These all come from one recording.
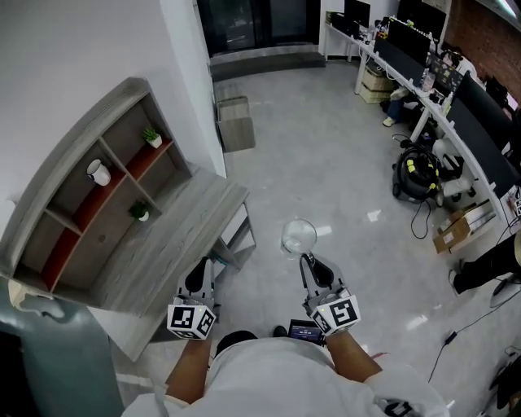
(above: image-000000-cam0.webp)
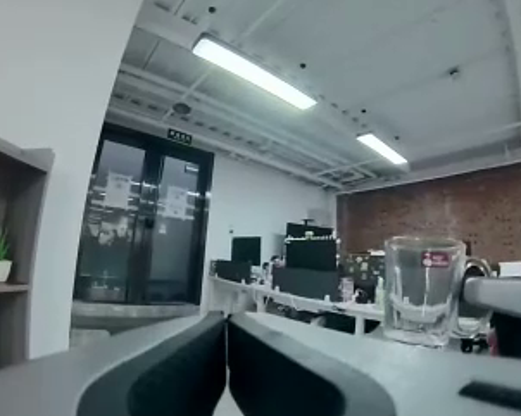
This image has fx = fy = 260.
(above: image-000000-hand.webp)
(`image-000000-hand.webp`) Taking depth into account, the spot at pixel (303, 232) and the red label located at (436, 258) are 4.23 meters apart.
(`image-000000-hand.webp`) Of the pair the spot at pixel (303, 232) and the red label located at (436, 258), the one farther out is the spot at pixel (303, 232).
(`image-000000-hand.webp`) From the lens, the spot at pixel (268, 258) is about 4.59 meters away.
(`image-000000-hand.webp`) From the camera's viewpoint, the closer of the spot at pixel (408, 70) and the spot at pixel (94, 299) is the spot at pixel (408, 70).
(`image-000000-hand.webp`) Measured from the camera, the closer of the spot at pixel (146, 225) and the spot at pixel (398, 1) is the spot at pixel (398, 1).
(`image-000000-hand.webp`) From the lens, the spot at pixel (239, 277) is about 3.25 meters away.
